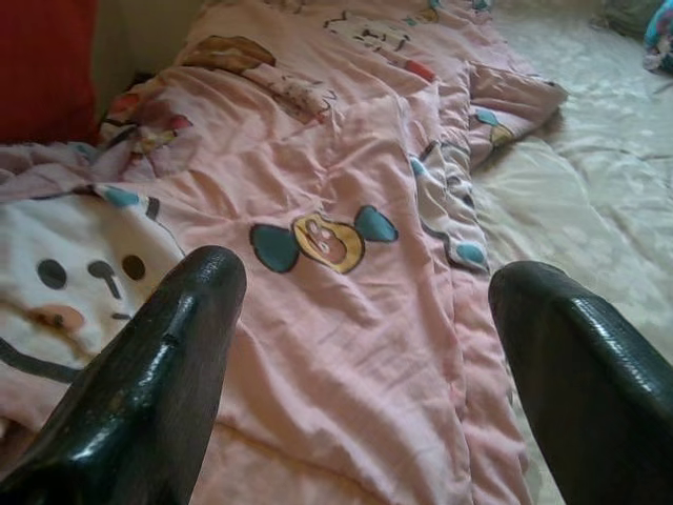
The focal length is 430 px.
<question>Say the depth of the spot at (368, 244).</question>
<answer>Roughly 0.415 m.</answer>
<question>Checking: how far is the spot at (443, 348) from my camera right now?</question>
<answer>Depth: 0.350 m.</answer>
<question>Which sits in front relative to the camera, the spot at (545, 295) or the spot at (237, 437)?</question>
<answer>It's the spot at (545, 295).</answer>
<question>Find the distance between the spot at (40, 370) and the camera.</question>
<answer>The camera is 0.249 m from the spot at (40, 370).</answer>
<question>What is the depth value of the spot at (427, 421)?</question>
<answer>Somewhere near 0.304 m.</answer>
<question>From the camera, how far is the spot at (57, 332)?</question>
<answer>Somewhere near 0.264 m.</answer>
